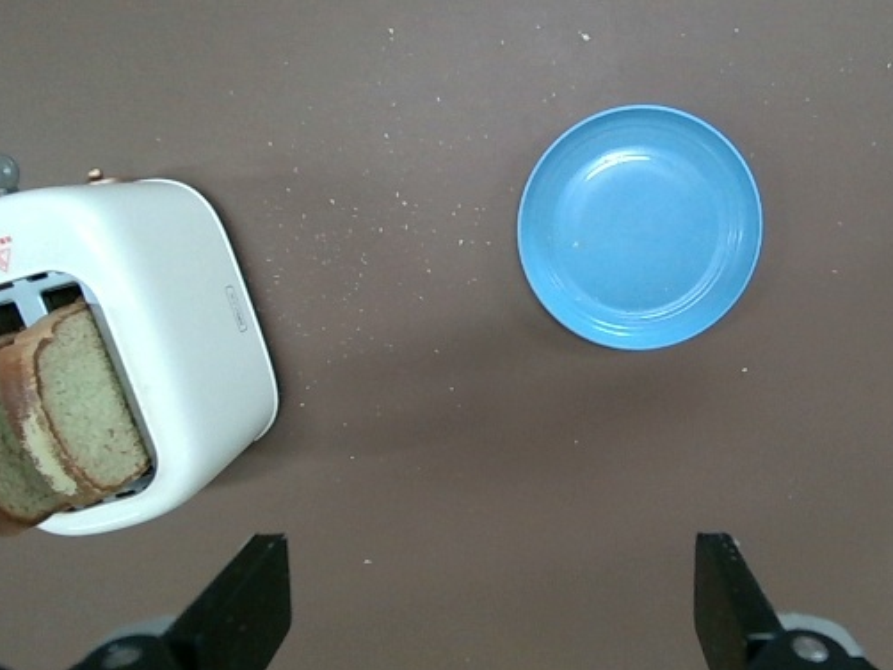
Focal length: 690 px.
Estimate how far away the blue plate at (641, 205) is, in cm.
55.0
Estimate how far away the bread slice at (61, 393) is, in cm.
38.8
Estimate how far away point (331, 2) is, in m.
0.543
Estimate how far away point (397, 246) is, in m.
0.576
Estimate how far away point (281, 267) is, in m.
0.576
